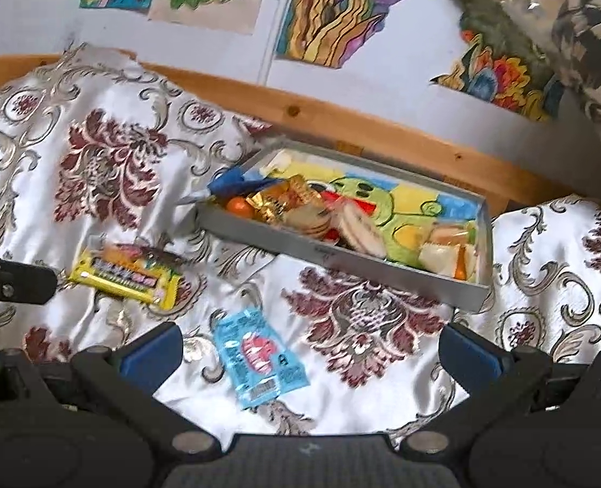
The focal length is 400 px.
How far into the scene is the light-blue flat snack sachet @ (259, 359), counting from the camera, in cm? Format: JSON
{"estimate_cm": 34.0}
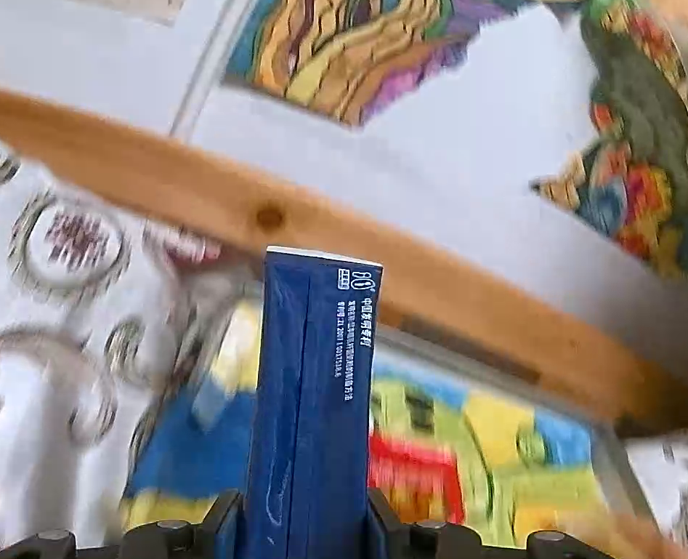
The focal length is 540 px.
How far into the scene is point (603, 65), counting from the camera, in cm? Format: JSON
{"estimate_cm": 45.7}
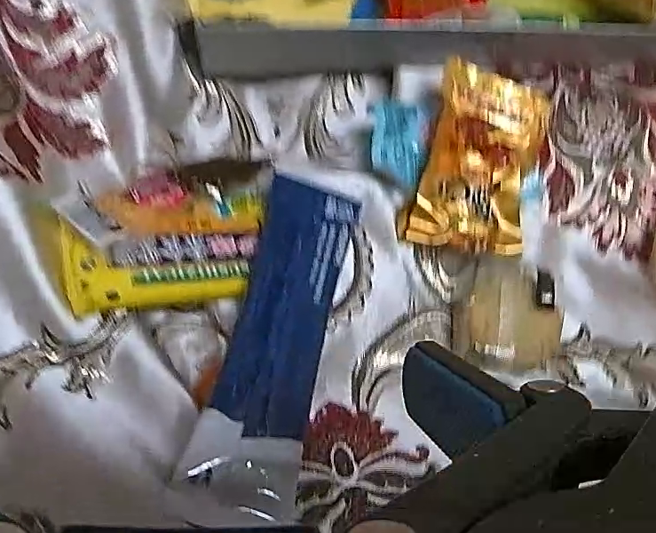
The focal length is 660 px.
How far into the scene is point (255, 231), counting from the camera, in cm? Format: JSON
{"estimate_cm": 29.0}
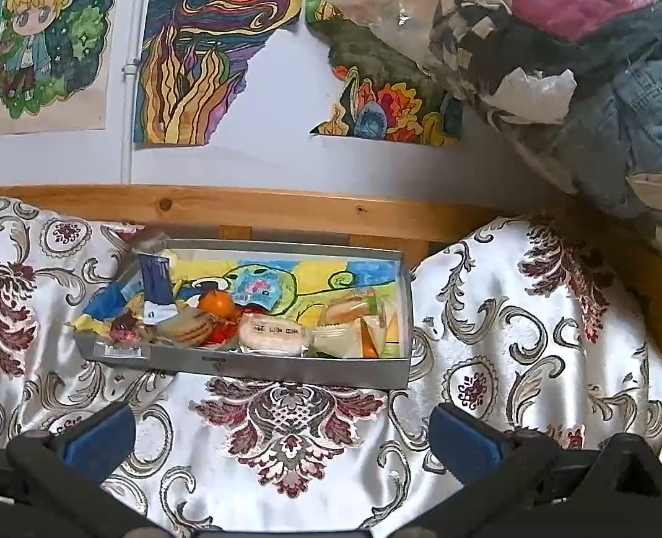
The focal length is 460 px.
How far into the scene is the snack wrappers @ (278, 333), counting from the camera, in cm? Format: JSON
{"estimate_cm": 44.8}
